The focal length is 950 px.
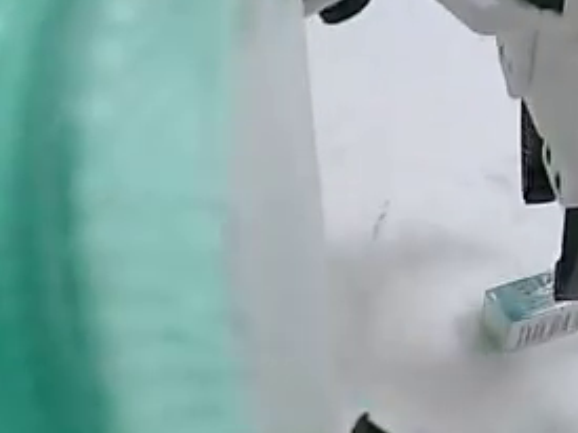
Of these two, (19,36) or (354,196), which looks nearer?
(19,36)

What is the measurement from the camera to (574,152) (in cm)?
24.1

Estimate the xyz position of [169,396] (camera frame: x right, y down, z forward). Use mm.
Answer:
(-13, 20, 104)

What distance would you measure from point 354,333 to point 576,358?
0.233 feet

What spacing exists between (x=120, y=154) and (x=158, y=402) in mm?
28

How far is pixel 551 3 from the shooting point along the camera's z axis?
0.225 metres

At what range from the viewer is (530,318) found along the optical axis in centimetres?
31.3

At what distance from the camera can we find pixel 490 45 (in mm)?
455

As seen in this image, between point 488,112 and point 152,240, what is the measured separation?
32.9cm

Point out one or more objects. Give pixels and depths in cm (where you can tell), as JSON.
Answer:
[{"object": "pouch", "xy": [91, 280], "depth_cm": 10.3}, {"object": "block", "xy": [572, 307]}]

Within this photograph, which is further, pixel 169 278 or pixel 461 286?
pixel 461 286

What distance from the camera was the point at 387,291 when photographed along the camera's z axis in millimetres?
339

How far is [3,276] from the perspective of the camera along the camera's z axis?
4.24 inches

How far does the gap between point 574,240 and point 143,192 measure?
18.2 cm

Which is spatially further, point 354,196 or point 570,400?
point 354,196

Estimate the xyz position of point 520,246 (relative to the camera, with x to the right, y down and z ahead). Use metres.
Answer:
(0.084, 0.011, 0.355)

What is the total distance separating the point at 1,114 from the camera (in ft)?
0.370

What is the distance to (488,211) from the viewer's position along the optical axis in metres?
0.370
